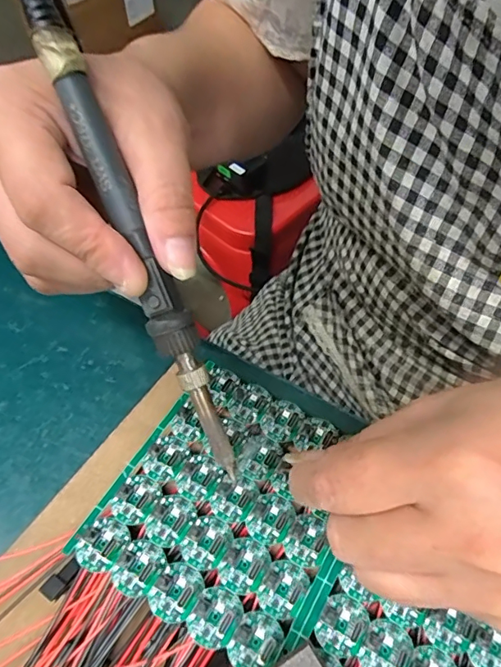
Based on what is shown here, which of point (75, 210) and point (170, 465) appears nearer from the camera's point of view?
point (75, 210)

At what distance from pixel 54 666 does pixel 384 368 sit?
236 millimetres

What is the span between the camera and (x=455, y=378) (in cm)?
28.3

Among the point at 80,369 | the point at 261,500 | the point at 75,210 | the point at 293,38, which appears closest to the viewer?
the point at 75,210

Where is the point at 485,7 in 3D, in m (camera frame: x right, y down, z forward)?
(0.073, -0.099, 0.152)

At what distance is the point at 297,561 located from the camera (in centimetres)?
19.2

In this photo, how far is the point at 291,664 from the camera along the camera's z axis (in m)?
0.153

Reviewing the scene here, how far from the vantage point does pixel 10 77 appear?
17.6 cm

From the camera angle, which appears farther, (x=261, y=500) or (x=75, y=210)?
(x=261, y=500)

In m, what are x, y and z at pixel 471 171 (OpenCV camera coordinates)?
(0.087, -0.063, 0.189)

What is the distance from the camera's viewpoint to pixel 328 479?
14.9 cm

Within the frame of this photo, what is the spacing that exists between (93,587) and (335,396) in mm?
232

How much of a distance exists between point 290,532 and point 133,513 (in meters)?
0.068

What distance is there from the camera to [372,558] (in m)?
0.141

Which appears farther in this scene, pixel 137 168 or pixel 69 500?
pixel 69 500

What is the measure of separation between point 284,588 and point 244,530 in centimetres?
2.9

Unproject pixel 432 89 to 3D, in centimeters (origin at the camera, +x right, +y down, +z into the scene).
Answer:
(6.8, -9.0, 18.4)

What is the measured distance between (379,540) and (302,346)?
0.248m

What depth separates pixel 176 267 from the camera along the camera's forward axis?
18.5 centimetres

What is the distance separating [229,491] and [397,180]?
0.508 ft

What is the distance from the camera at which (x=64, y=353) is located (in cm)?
27.2

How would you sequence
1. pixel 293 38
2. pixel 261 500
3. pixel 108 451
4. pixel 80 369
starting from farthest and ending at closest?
1. pixel 293 38
2. pixel 80 369
3. pixel 108 451
4. pixel 261 500

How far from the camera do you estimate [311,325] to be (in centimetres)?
37.3
